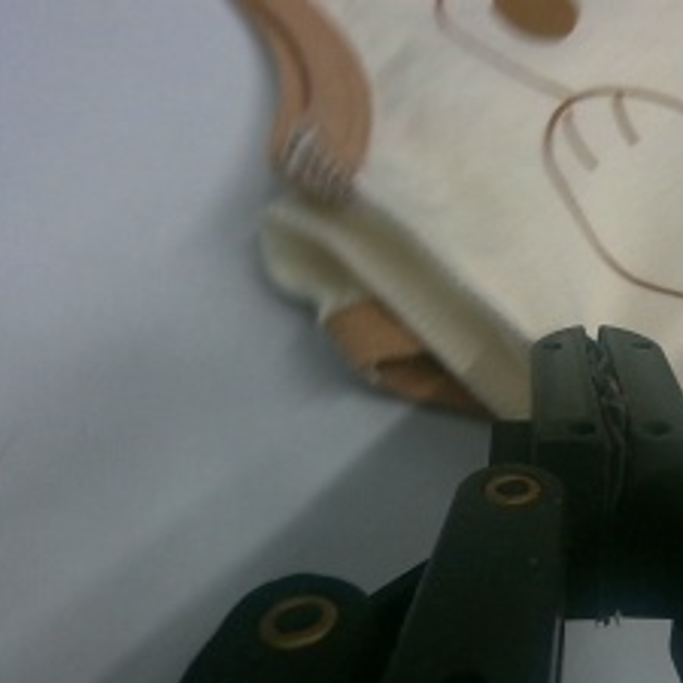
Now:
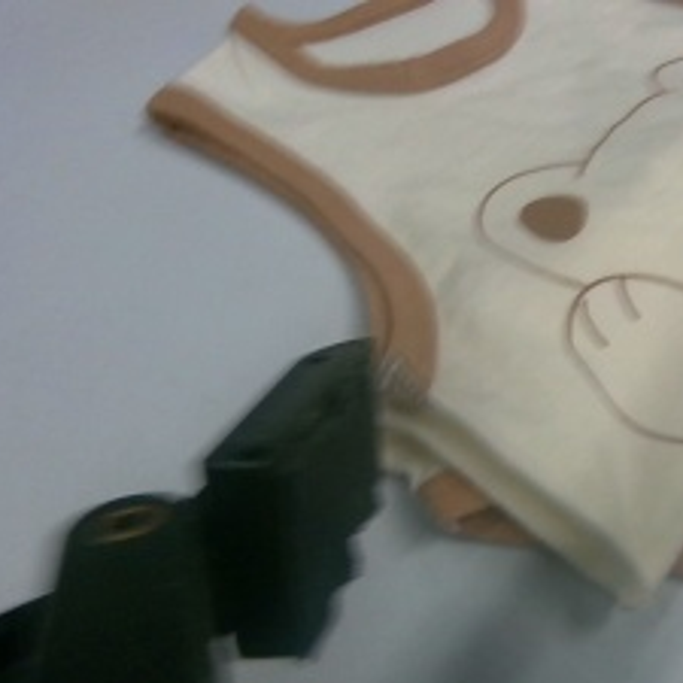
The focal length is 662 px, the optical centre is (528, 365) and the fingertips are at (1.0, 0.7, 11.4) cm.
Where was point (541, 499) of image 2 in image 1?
[493, 344]
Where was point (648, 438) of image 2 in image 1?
[635, 286]
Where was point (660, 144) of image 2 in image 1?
out of view
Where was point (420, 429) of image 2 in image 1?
[337, 237]
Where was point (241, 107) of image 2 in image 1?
out of view
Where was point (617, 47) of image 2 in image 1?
out of view
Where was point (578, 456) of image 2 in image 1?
[545, 294]
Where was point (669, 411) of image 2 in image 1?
[665, 257]
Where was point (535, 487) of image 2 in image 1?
[487, 327]
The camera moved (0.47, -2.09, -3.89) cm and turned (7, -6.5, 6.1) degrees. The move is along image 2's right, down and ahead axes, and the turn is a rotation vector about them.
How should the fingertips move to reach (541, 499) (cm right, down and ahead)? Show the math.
In image 1: (493, 344)
Lens distortion: small
Corrected for the turn = (493, 344) rotated by (-7, 6.5, -6.1) degrees = (570, 425)
Parallax in y = 425 - 499 = -74 px
Pixels from centre = 425 - 365 = 60 px
Depth = (focal length * move down - pixels from centre * move ahead) / parallax = (662 * (-2.09) - 60 * (-3.89)) / (-74) = (-1383.58 - (-233.4)) / (-74) = -1150.18 / (-74) = 15.5 cm
Right of the camera = (x - centre x) * depth / focal length = (541 - 528) * 15.5 / 662 = 0.3 cm
Down from the camera = (y - centre y) * depth / focal length = (499 - 365) * 15.5 / 662 = 3.1 cm
From the fingertips = (right, down, depth) - fingertips = (0.3, 3.1, 15.5) - (1.0, 0.7, 11.4) = (-0.7, 2.4, 4.1) cm
Between the fingers? no
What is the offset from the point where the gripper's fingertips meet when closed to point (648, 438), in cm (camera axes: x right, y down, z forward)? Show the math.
In image 1: (635, 286)
Lens distortion: small
Corrected for the turn = (635, 286) rotated by (-7, 6.5, -6.1) degrees = (708, 351)
Parallax in y = 351 - 438 = -87 px
Pixels from centre = 351 - 365 = -14 px
Depth = (focal length * move down - pixels from centre * move ahead) / parallax = (662 * (-2.09) - (-14) * (-3.89)) / (-87) = (-1383.58 - 54.46) / (-87) = -1438.04 / (-87) = 16.5 cm
Right of the camera = (x - centre x) * depth / focal length = (648 - 528) * 16.5 / 662 = 3.0 cm
Down from the camera = (y - centre y) * depth / focal length = (438 - 365) * 16.5 / 662 = 1.8 cm
From the fingertips = (right, down, depth) - fingertips = (3.0, 1.8, 16.5) - (1.0, 0.7, 11.4) = (2.0, 1.1, 5.1) cm
Between the fingers? no
